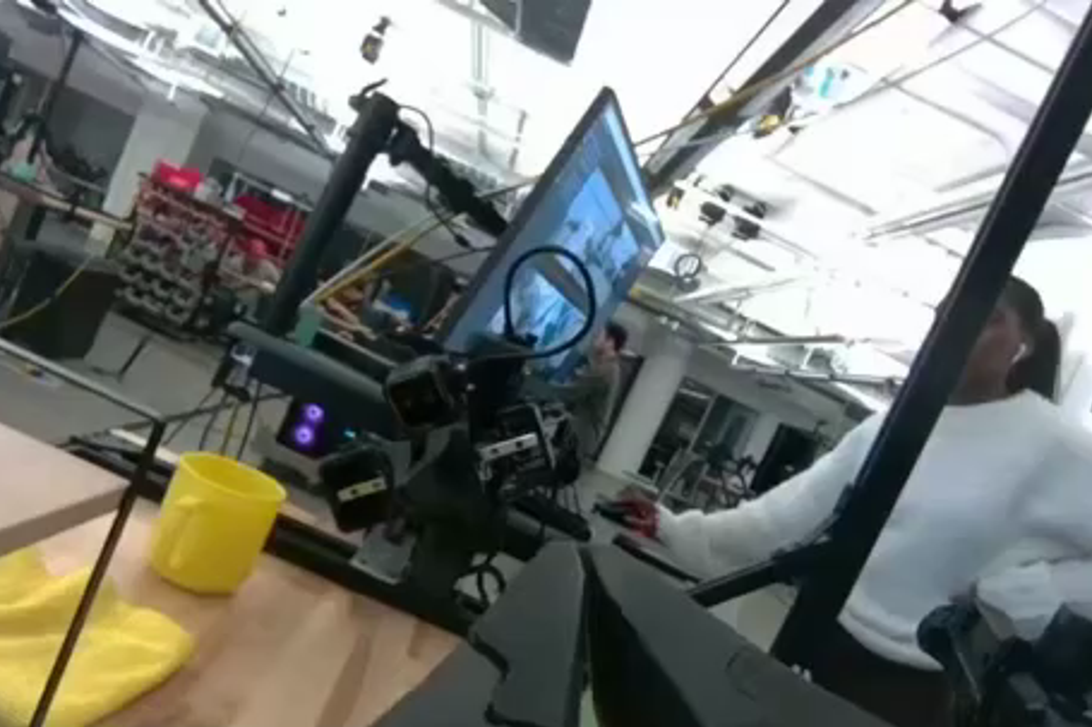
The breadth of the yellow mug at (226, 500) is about 8.1 centimetres.
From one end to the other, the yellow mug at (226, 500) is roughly 11.3 centimetres.
